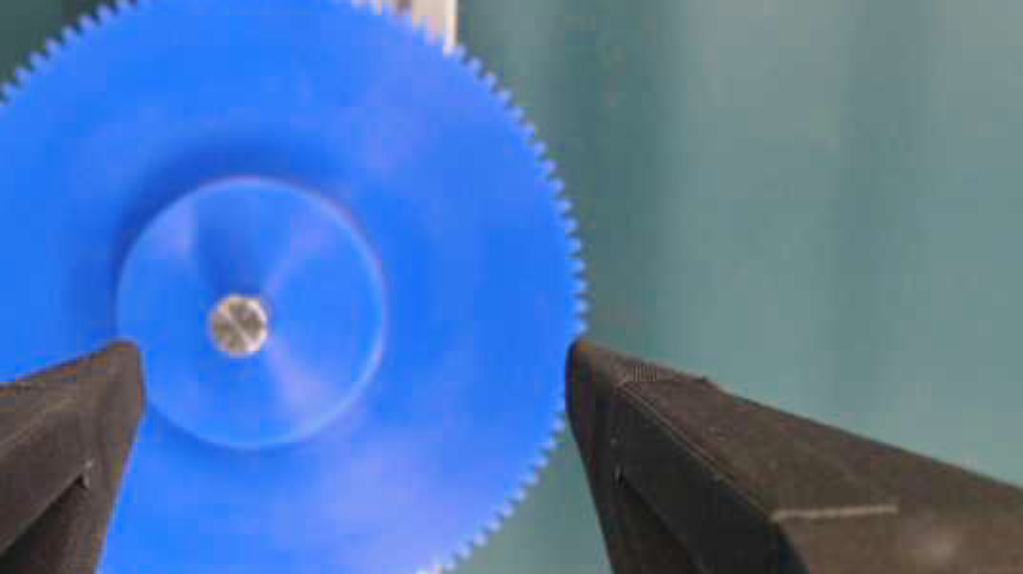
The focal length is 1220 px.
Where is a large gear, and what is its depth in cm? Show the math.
Location: (252, 178)
Opposite edges: (53, 40), (475, 540)
Apparent size = √((475 - 53)² + (540 - 40)²) = 654 px
Real size ≈ 15.0 cm
Distance from the camera = focal length × real size / apparent size = 1220 × 15.0 / 654 = 28.0 cm
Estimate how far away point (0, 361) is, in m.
0.280
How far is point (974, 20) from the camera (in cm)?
32.0
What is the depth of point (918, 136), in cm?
32.4
